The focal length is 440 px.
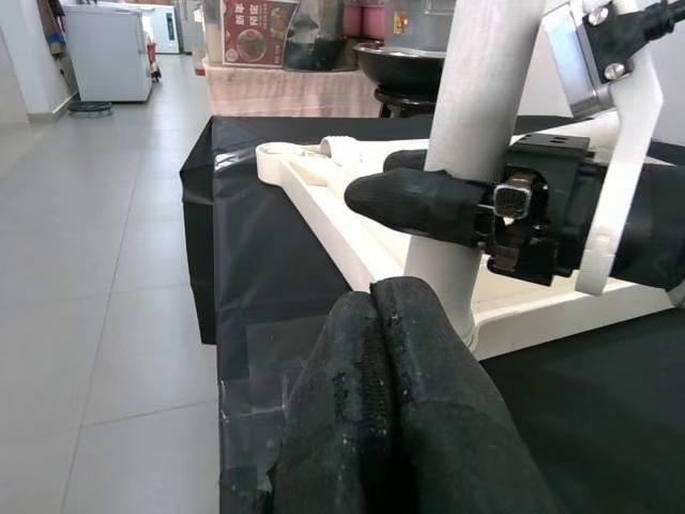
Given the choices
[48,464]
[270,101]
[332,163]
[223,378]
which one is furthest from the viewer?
[270,101]

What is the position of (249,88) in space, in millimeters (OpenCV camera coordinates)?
(-240, -420, 1070)

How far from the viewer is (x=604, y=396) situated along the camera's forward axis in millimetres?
236

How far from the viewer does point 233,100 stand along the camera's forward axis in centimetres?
106.8

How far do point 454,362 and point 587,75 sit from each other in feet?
0.418

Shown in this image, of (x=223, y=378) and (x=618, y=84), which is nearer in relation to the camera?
(x=618, y=84)

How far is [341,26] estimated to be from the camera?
114.3 cm

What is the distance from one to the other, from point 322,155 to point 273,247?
0.147 metres

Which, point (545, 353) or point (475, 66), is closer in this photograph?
point (475, 66)

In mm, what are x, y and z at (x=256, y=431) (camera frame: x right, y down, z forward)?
(-42, 81, 202)

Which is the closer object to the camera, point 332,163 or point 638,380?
point 638,380

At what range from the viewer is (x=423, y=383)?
0.063 meters

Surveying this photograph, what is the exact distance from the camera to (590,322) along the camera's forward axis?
0.272 m

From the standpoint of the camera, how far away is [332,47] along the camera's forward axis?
1130mm

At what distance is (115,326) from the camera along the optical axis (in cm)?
103.9

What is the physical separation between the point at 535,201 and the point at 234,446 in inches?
6.49

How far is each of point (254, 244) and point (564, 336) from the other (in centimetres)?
23.5

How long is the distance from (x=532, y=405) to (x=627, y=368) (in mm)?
77

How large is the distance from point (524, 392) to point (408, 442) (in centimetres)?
20.0

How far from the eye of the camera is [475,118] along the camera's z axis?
0.548 feet

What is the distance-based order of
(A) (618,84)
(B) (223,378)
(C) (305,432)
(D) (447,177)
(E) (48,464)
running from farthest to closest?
(E) (48,464) → (B) (223,378) → (D) (447,177) → (A) (618,84) → (C) (305,432)

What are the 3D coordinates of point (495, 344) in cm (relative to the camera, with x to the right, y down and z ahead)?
(8.3, 4.8, 24.3)

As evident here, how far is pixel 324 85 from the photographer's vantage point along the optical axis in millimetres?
1125
